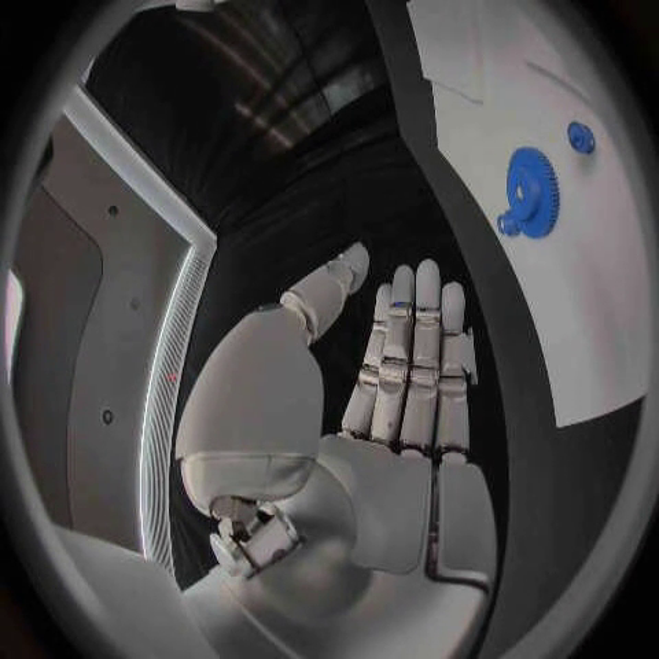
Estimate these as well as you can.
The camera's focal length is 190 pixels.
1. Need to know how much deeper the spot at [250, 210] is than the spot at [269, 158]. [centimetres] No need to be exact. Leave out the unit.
29
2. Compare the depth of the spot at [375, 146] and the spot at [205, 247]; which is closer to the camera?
spot at [375, 146]
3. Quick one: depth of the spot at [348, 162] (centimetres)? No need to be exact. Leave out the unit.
88
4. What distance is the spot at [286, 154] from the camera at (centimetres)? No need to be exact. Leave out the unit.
95
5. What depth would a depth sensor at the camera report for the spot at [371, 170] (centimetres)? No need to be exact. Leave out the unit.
78
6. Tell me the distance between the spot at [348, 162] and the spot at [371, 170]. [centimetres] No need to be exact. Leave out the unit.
19
